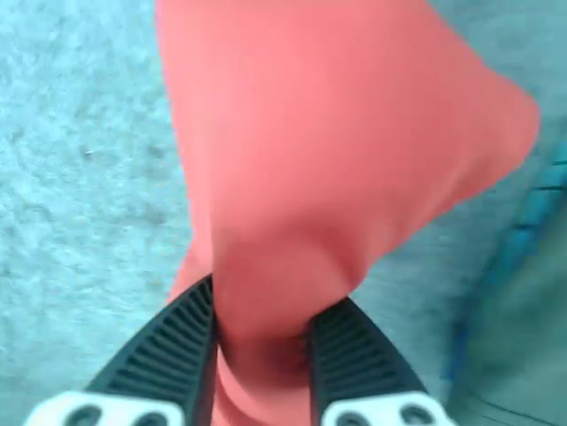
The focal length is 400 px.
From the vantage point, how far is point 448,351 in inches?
9.95

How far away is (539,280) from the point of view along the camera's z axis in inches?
7.98

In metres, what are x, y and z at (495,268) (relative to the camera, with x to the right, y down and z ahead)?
(0.118, 0.032, 0.233)

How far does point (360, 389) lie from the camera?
0.271 feet

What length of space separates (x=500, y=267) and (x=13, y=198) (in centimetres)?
28.1

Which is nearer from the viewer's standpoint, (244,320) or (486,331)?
(244,320)

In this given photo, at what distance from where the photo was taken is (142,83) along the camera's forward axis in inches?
8.28

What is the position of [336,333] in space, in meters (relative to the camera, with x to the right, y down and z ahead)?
(0.011, 0.030, 0.101)

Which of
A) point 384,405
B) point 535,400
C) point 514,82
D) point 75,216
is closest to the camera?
point 384,405

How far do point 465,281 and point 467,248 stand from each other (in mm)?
22

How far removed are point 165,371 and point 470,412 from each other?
0.588 feet

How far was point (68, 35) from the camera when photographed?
0.204m

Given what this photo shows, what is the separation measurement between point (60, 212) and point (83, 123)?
0.179 feet

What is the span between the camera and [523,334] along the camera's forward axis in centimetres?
19.9

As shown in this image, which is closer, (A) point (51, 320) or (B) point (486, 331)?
(B) point (486, 331)

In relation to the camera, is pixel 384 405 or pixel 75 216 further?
pixel 75 216

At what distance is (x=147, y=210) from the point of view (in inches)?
9.08

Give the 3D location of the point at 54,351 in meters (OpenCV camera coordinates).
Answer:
(-0.154, 0.089, 0.259)

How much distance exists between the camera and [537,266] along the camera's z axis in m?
0.206

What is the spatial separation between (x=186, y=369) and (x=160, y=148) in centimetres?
15.8

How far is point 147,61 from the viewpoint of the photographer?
207mm

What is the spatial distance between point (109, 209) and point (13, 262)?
2.80 inches

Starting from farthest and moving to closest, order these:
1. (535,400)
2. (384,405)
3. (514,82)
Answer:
(514,82)
(535,400)
(384,405)
